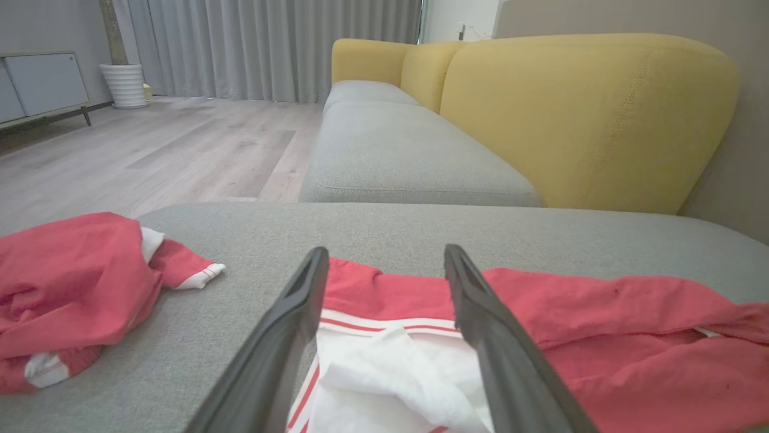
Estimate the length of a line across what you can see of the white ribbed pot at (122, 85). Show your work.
Physical size ~ 28.8 cm
Edge pixels: (109, 88), (143, 81)
Size in the image = sqrt((143 - 109)**2 + (88 - 81)**2) = 35 px
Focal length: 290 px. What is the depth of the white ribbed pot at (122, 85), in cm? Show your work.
Depth = focal length * physical size / size in the image = 290 * 28.8 / 35 = 238.6 cm
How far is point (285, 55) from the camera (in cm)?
322.5
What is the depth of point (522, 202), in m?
0.674
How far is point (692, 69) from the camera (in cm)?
51.2
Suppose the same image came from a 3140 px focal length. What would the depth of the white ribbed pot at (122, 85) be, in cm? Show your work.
Depth = focal length * physical size / size in the image = 3140 * 28.8 / 35 = 2583.8 cm
